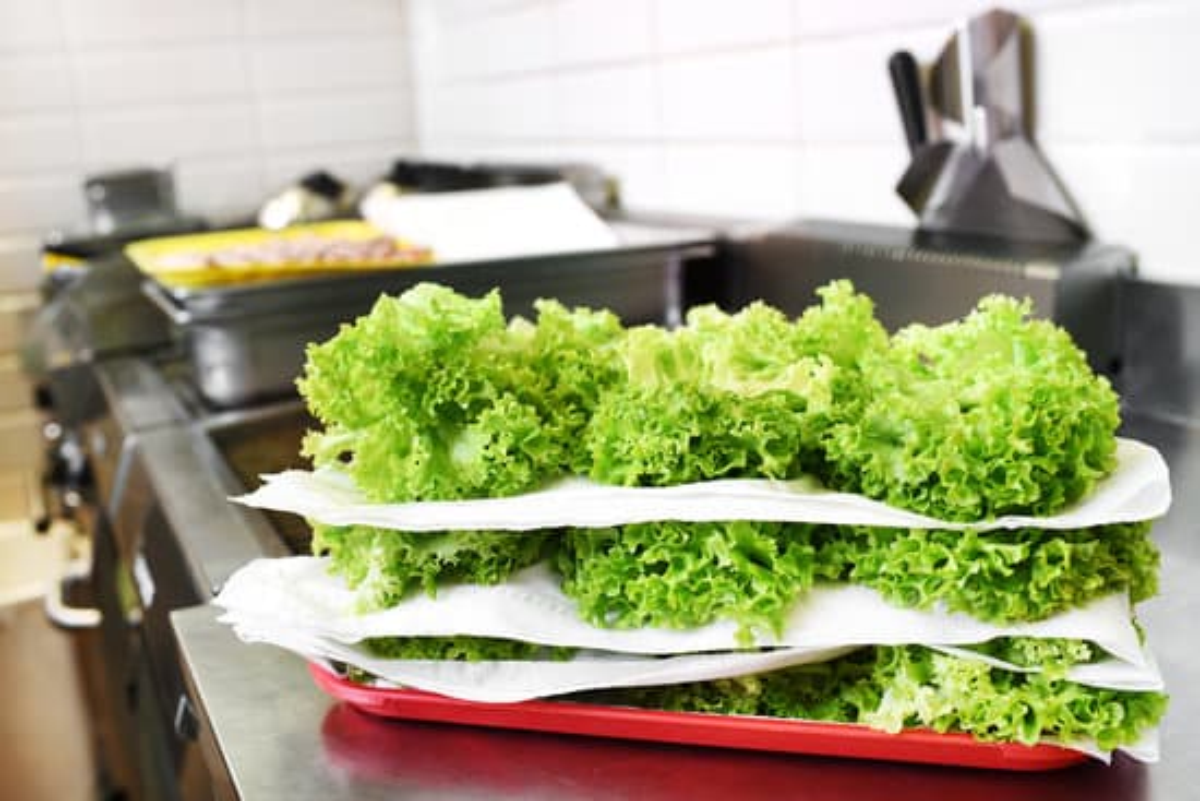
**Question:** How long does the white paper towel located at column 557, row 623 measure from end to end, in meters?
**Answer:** 0.421

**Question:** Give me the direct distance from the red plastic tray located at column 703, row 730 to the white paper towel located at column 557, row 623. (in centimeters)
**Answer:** 8.1

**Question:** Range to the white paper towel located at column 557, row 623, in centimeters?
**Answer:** 85.5

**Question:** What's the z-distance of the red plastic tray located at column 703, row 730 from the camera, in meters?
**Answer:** 0.847

